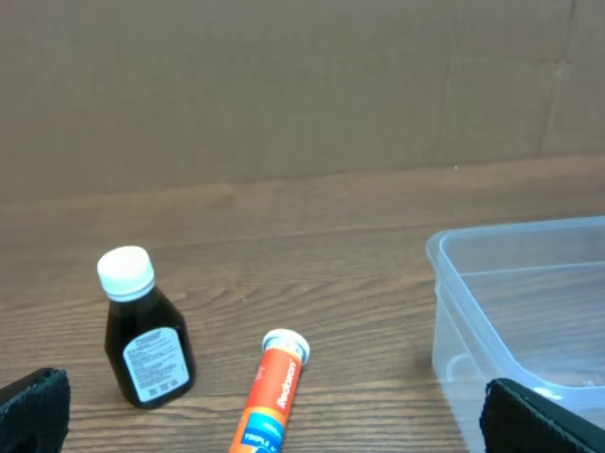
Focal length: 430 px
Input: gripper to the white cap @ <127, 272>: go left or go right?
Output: left
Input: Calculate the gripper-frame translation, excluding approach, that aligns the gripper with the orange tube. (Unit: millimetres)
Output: left: 7 and down: 130
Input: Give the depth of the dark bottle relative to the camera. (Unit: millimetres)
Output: 267
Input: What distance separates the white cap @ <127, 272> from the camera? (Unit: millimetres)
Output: 252
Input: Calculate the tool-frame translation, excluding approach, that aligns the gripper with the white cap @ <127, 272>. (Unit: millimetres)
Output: left: 85 and down: 55
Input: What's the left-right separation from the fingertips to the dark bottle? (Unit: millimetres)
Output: left: 78
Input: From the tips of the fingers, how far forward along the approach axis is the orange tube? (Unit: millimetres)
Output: 98
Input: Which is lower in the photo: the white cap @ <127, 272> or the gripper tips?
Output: the gripper tips
